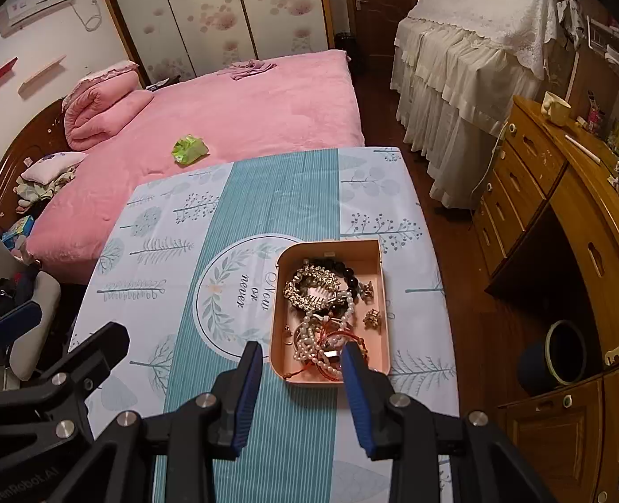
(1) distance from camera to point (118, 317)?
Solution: approximately 38.0 centimeters
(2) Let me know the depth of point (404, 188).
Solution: approximately 46.1 centimeters
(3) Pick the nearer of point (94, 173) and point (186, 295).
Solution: point (186, 295)
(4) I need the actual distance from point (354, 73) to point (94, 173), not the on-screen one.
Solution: approximately 282.7 centimeters
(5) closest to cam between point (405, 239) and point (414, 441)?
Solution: point (414, 441)
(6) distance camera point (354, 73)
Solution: approximately 265.0 centimeters
